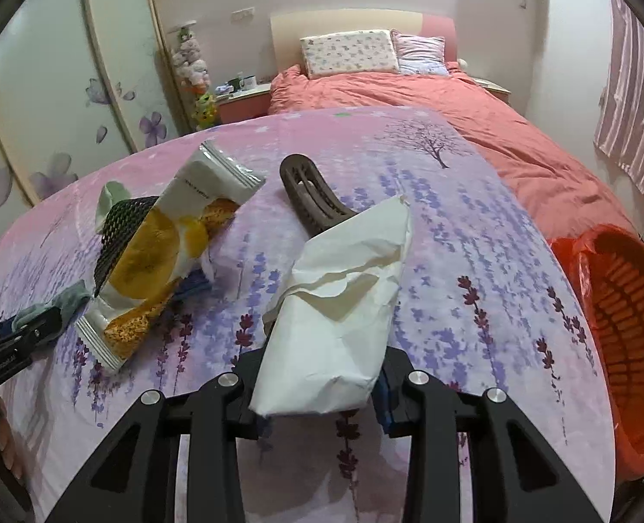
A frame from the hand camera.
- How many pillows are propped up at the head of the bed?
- Two pillows
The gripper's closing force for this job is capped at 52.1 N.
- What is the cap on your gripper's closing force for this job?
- The closing force is capped at 52.1 N.
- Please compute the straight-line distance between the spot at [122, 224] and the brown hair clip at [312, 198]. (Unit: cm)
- The 3D distance between the spot at [122, 224] and the brown hair clip at [312, 198] comes to 14.6 centimeters.
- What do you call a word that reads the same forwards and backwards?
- A word that reads the same in both directions is called a palindrome.
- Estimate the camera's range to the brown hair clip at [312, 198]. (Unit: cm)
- Measured from the camera, the brown hair clip at [312, 198] is 18.1 centimeters away.
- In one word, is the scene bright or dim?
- Bright
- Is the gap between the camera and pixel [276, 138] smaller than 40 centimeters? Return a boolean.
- true
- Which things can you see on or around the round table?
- I can see a crumpled white paper item, a yellow-and-white wrapper, a brown hair clip, a floral tablecloth, an orange basket and a bed.
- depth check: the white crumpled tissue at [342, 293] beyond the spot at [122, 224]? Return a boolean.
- false
